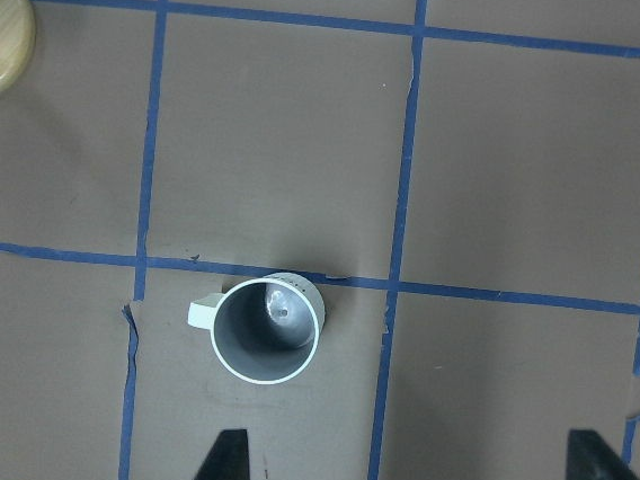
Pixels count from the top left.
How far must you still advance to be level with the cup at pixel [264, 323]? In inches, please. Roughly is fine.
About 13 in, forward only.

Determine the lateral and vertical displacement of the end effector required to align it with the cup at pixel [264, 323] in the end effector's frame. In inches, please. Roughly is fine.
Go 4 in left and 2 in down.

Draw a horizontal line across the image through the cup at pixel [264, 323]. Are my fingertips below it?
Yes.

